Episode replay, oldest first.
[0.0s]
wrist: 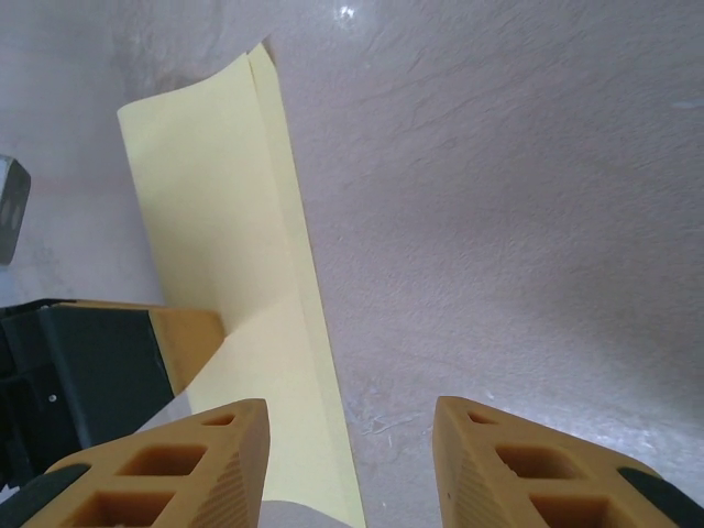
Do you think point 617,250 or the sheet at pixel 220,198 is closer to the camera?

point 617,250

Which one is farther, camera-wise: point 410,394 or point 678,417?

point 410,394

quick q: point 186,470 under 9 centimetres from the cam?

Yes

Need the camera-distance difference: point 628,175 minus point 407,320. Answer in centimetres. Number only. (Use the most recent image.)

-4.8

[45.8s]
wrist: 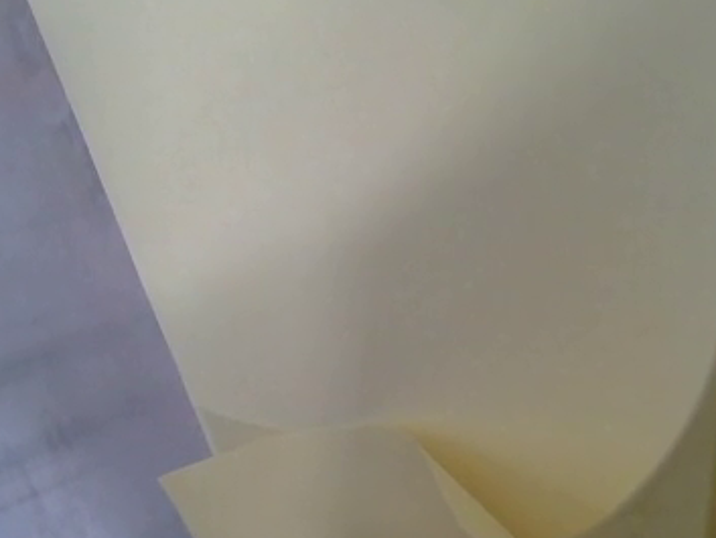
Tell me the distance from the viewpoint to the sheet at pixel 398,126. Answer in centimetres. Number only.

6.9

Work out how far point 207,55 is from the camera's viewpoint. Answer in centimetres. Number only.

9.0

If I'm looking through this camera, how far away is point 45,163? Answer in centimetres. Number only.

15.3

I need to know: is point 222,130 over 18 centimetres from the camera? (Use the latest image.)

No

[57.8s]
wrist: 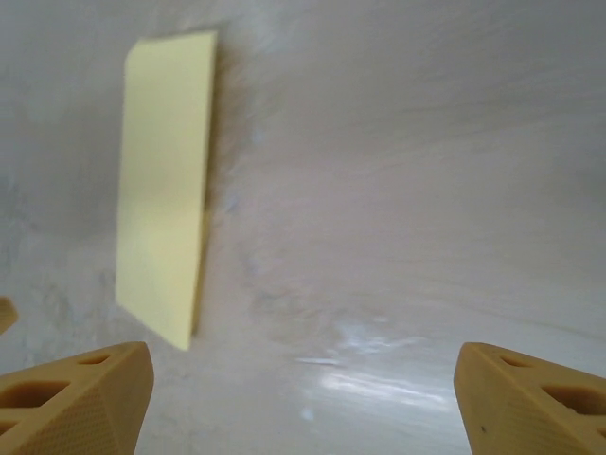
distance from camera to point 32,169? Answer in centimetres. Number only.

36.6

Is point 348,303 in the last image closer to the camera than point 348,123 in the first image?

No

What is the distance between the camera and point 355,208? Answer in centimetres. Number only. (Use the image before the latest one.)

7.5

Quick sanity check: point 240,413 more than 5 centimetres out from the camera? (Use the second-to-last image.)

Yes

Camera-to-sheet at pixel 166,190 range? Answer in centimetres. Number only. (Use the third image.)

26.1

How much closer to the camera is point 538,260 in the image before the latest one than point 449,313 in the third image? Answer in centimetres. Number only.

10.5

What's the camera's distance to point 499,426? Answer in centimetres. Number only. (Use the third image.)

7.5

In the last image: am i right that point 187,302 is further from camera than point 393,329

Yes

